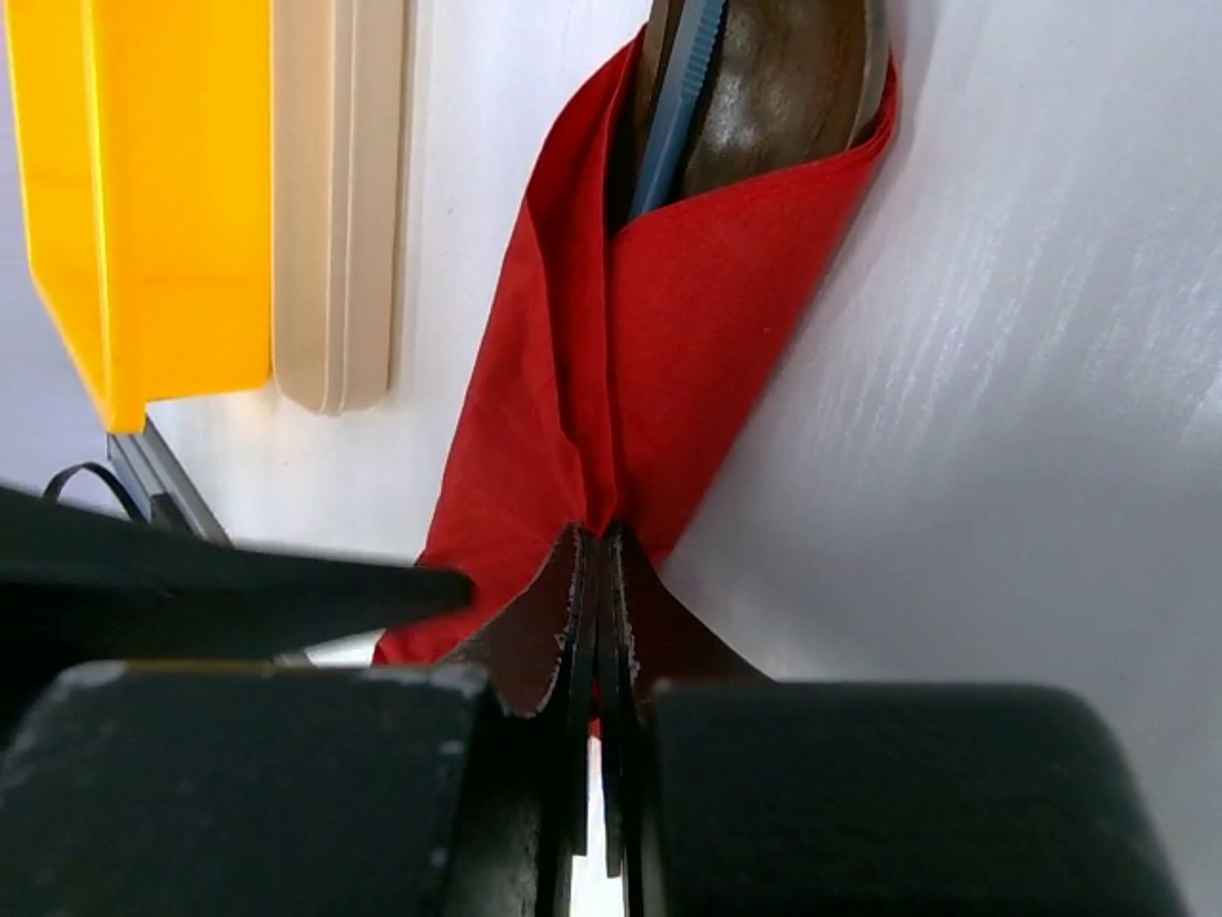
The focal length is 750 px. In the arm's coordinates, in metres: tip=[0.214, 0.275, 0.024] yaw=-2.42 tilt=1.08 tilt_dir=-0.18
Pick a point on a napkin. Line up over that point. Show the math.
Napkin: pixel (669, 363)
Spot straight below the gripper: (644, 539)
Error right in the image ≈ 0.020 m
Error up in the image ≈ 0.036 m
Image right, in the arm's axes = (cos(yaw), sin(yaw)) = (cos(-2.42), sin(-2.42)) = (-0.751, -0.661)
Image up, in the arm's axes = (-sin(yaw), cos(yaw)) = (0.661, -0.751)
Move = error right × image right + error up × image up = 0.020 × (-0.751, -0.661) + 0.036 × (0.661, -0.751) = (0.009, -0.040) m
Goal = tip + move = (0.214, 0.275) + (0.009, -0.040) = (0.223, 0.235) m
Length of the move = √(0.009² + (-0.040)²) = 0.041 m
Lined up before the move (within 0.02 m)? 0.041 ≥ 0.02, so no
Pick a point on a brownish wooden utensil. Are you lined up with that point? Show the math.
Brownish wooden utensil: pixel (774, 86)
Spot straight below the gripper: (644, 539)
Error right in the image ≈ 0.038 m
Error up in the image ≈ 0.078 m
Image right, in the arm's axes = (cos(yaw), sin(yaw)) = (cos(-2.42), sin(-2.42)) = (-0.751, -0.661)
Image up, in the arm's axes = (-sin(yaw), cos(yaw)) = (0.661, -0.751)
Move = error right × image right + error up × image up = 0.038 × (-0.751, -0.661) + 0.078 × (0.661, -0.751) = (0.023, -0.084) m
Goal = tip + move = (0.214, 0.275) + (0.023, -0.084) = (0.237, 0.191) m
Length of the move = √(0.023² + (-0.084)²) = 0.087 m
Lined up (within 0.02 m)? 0.087 ≥ 0.02, so no
